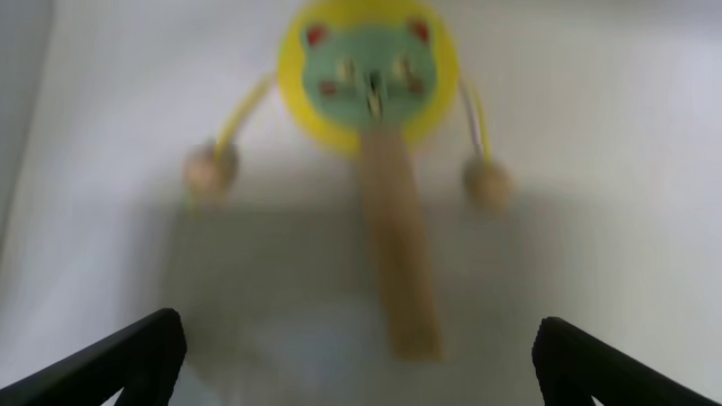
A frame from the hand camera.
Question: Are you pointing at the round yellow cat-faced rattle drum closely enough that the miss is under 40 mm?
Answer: No

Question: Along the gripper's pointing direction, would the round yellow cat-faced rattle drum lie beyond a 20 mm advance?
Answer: Yes

